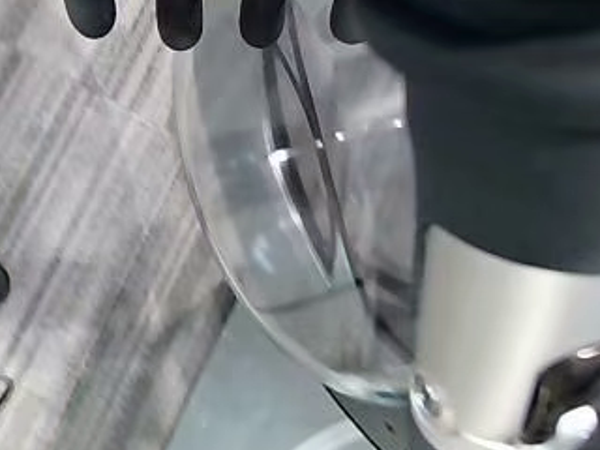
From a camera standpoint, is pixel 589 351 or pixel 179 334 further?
pixel 179 334

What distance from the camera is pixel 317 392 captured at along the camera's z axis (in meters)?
0.48

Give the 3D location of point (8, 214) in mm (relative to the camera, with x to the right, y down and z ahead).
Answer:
(-294, -11, 555)

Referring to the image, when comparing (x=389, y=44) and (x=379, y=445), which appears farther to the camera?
(x=379, y=445)

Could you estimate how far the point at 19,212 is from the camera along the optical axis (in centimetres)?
56.0

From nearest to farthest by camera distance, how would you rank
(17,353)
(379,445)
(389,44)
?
(389,44)
(379,445)
(17,353)

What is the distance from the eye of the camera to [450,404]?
0.09 meters

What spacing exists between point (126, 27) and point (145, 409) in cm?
42.1

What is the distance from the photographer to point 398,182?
29.5 cm

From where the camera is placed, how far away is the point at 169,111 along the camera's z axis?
626mm

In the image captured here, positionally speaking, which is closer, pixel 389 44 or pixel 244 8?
pixel 389 44

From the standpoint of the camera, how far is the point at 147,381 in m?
0.64

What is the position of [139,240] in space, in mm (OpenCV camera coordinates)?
(-176, 17, 621)

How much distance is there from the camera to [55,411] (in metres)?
0.59

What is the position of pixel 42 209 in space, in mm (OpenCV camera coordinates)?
(-265, -17, 570)

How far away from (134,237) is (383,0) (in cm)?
58.7

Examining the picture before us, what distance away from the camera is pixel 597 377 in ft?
0.25

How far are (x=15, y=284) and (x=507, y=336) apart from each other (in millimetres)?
584

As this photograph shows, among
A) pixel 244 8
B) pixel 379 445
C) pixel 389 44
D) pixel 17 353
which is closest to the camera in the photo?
pixel 389 44

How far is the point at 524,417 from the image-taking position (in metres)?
0.08

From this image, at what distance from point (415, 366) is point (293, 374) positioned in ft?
1.46

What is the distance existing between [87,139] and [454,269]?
0.57 meters

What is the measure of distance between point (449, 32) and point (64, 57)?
1.935ft
